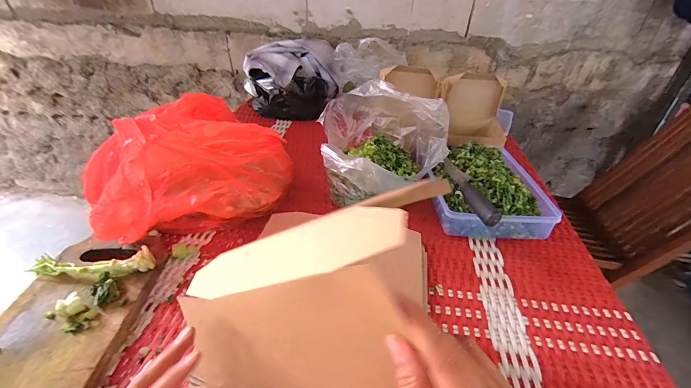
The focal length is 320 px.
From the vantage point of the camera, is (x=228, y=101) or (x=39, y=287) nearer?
(x=39, y=287)

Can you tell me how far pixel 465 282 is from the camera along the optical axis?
18.53 inches

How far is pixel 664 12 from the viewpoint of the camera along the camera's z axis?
1.111 metres

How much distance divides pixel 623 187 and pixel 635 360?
0.966 metres

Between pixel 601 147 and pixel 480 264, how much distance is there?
1276 millimetres

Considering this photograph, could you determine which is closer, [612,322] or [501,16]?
[612,322]

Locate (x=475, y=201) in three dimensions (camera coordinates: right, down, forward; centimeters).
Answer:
(20.5, 1.2, 50.9)

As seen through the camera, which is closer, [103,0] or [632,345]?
[632,345]

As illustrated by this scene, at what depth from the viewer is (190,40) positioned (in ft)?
4.299

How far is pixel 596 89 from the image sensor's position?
1.236 meters

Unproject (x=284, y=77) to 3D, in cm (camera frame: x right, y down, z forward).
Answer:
(-18.6, -35.3, 97.9)

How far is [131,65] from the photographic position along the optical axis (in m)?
1.379

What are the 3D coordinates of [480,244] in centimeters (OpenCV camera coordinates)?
(22.5, 8.4, 53.6)

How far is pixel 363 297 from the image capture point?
0.599ft

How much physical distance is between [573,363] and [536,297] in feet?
0.303

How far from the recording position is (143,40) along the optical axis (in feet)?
4.463

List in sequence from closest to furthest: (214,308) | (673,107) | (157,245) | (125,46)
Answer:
1. (214,308)
2. (157,245)
3. (673,107)
4. (125,46)

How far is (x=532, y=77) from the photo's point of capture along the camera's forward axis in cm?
124.9

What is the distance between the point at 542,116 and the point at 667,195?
524 millimetres

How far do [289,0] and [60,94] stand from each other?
1129 mm

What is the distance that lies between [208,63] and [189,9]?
205 millimetres

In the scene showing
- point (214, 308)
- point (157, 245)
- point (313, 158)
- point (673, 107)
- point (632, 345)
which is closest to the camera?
point (214, 308)

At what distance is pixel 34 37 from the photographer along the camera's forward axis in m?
1.401
